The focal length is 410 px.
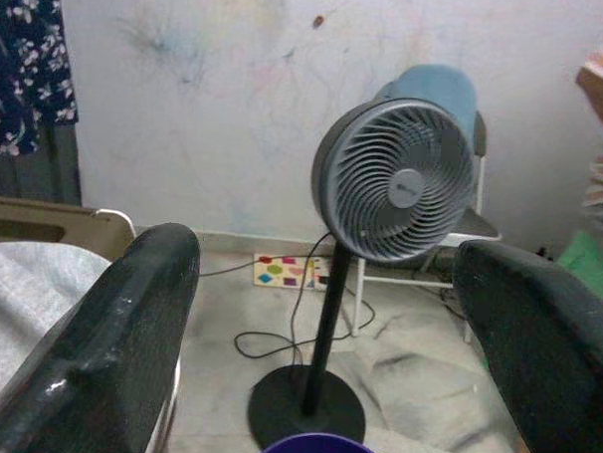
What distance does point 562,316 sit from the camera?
65mm

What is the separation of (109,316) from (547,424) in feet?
0.241

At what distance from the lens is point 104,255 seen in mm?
303

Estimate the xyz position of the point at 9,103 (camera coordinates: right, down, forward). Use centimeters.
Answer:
(-52.3, -22.1, 72.1)

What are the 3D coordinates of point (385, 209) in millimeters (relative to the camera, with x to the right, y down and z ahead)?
(128, -26, 617)

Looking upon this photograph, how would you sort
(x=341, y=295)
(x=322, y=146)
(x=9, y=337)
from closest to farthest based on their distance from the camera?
(x=9, y=337) < (x=322, y=146) < (x=341, y=295)

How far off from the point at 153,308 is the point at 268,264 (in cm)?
137.9

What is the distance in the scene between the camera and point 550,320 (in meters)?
0.066

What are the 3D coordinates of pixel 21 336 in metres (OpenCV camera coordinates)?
(-0.130, 0.051, 0.187)

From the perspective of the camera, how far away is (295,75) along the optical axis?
1.251 m

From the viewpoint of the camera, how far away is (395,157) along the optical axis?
23.35 inches

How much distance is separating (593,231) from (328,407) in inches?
28.70

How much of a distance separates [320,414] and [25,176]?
0.922 metres

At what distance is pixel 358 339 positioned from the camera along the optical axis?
1.219 m

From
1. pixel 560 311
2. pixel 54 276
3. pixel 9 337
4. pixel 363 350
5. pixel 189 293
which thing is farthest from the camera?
pixel 363 350

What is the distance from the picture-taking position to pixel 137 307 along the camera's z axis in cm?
6.4

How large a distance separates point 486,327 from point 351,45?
1.290m

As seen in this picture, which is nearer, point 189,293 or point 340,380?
point 189,293

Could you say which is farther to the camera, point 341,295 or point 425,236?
point 341,295

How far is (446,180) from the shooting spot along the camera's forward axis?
628mm

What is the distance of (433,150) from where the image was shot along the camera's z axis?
0.607 metres

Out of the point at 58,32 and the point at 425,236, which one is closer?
the point at 425,236
